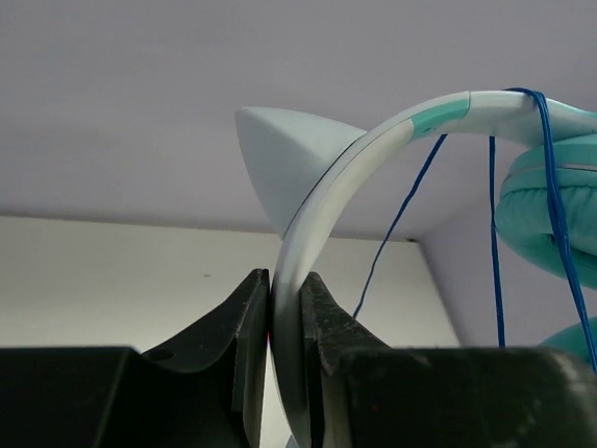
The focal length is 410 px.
Depth-wise, how much farther is the surface at [386, 169] than the surface at [397, 137]? Tell me briefly.
Roughly 0.529 meters farther from the camera.
The surface at [370, 58] — depth? Tell me briefly.
Roughly 0.448 meters.
quick q: the surface at [508, 110] farther from cam than the surface at [281, 315]? (yes/no)
yes
Along the viewing direction, how far away is the surface at [7, 202]? Tell me briefly.
The depth is 0.493 meters.
Determine whether the surface at [489, 284] is located at a distance greater than 0.4 meters from the camera. (yes/no)
yes
